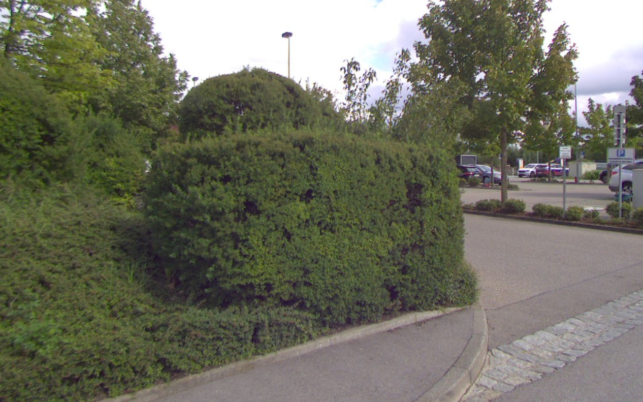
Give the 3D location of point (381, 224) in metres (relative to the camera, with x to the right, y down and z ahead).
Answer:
(0.56, 0.21, 4.73)

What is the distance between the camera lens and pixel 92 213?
3.93m

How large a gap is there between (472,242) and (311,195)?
651 centimetres

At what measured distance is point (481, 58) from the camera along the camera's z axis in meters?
13.9

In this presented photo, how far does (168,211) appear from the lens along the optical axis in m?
3.47

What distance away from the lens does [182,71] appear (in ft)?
73.1

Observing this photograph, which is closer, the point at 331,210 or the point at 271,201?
the point at 271,201

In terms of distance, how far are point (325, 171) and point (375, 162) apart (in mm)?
556

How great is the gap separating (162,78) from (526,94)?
15142 millimetres

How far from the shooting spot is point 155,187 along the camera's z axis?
3.66 metres

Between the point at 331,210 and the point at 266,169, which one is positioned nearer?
the point at 266,169

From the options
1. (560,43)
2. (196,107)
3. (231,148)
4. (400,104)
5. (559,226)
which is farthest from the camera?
(560,43)

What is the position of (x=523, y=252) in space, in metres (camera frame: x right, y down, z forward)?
(3.41, 0.83, 8.55)

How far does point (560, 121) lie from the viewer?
137 ft

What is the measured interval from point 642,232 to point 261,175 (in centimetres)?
1077

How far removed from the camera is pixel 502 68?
14508 millimetres

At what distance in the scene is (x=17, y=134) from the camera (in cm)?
420

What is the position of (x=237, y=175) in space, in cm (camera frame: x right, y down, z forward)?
(-57, -17, 345)

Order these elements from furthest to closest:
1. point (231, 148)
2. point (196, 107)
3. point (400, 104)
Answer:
1. point (400, 104)
2. point (196, 107)
3. point (231, 148)

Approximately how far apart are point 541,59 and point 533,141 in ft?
95.3

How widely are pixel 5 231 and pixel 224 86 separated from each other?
2.33 metres

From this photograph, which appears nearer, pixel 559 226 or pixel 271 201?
pixel 271 201

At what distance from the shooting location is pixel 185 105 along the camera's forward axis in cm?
502
